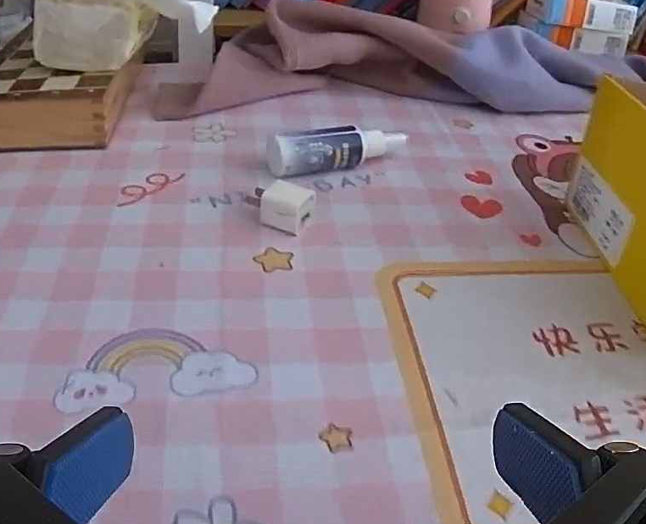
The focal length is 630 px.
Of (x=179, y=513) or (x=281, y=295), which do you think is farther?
(x=281, y=295)

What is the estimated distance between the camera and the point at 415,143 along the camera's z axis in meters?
0.56

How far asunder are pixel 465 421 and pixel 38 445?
21.2cm

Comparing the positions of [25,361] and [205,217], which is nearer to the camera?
[25,361]

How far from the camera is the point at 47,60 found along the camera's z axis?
50.4cm

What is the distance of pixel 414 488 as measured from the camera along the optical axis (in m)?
0.28

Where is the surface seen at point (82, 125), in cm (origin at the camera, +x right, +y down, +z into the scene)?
(-19.9, -11.3, 49.1)

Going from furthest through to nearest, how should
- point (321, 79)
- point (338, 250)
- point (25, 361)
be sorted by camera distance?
point (321, 79), point (338, 250), point (25, 361)

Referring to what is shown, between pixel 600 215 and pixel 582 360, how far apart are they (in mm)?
139

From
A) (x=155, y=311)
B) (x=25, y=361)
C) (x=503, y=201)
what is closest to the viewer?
(x=25, y=361)

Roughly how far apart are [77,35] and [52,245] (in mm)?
208

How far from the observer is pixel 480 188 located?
0.51 meters

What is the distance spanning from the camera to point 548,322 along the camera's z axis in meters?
0.38

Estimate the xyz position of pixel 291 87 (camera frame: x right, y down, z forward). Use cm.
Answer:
(-3.1, -17.2, 61.0)

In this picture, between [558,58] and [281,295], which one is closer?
[281,295]

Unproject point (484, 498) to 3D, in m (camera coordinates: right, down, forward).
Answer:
(0.075, 0.110, 0.274)

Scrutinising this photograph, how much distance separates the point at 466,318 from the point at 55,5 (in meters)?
0.41

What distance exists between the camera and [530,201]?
1.635 feet

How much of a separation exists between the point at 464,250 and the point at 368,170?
120 mm

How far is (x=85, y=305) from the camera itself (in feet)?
1.16

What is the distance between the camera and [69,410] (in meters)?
0.29

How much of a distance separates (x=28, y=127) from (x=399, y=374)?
0.37 metres

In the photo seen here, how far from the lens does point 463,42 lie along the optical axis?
0.61 metres
